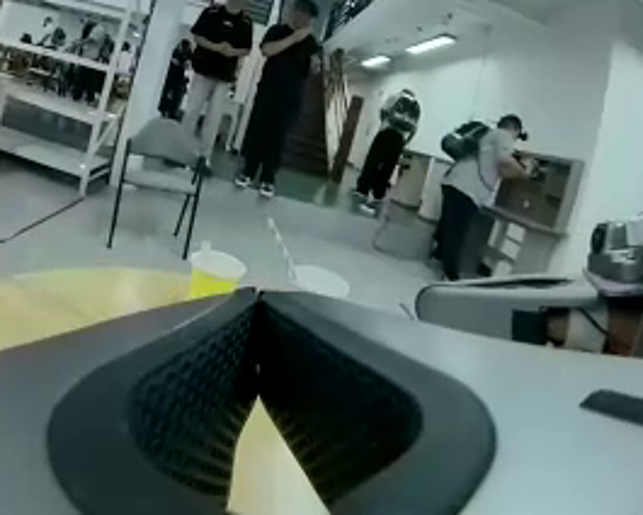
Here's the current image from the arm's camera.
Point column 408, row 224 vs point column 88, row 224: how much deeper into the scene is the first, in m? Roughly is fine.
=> approximately 2.0 m
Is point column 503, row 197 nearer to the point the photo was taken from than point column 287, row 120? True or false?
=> false
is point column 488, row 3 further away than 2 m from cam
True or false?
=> true
